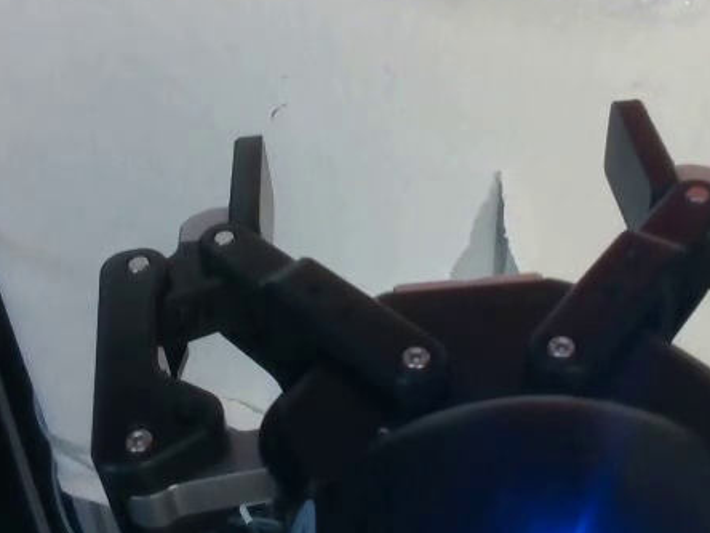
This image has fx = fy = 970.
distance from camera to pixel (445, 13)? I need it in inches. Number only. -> 23.3
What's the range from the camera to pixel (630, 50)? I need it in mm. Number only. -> 605
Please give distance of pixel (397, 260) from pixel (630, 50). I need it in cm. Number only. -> 21.6
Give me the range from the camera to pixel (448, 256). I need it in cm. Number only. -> 70.9
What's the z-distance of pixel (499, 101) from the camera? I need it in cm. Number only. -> 63.0
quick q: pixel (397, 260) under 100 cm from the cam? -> Yes
